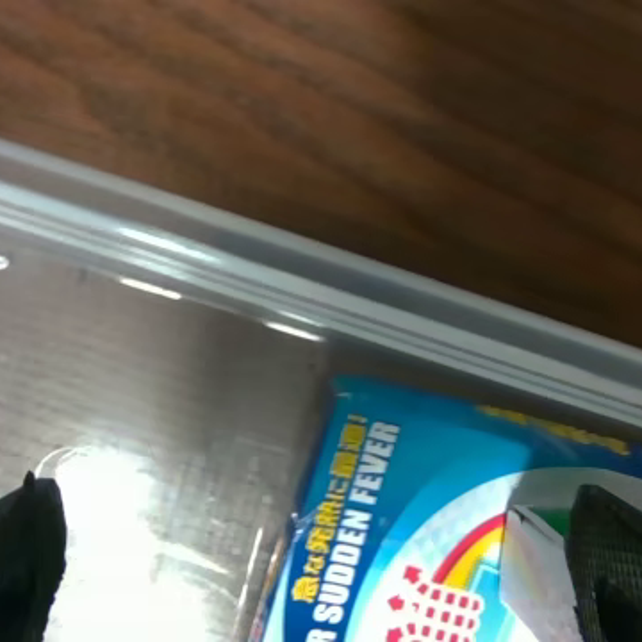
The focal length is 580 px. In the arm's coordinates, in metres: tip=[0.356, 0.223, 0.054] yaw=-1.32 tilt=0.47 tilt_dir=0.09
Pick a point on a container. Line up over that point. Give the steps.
Container: at (24, 318)
Spot straight below the gripper: (301, 481)
Gap right in the image ≈ -0.072 m
Gap up in the image ≈ 0.036 m
Image right, in the arm's axes = (cos(yaw), sin(yaw)) = (cos(-1.32), sin(-1.32)) = (0.248, -0.969)
Image up, in the arm's axes = (-sin(yaw), cos(yaw)) = (0.969, 0.248)
Move = gap right × image right + gap up × image up = -0.072 × (0.248, -0.969) + 0.036 × (0.969, 0.248) = (0.017, 0.079) m
Goal = tip + move = (0.356, 0.223) + (0.017, 0.079) = (0.373, 0.302) m
Distance to move = √(0.017² + 0.079²) = 0.081 m
Lined up already (within 0.02 m)? 0.081 ≥ 0.02, so no
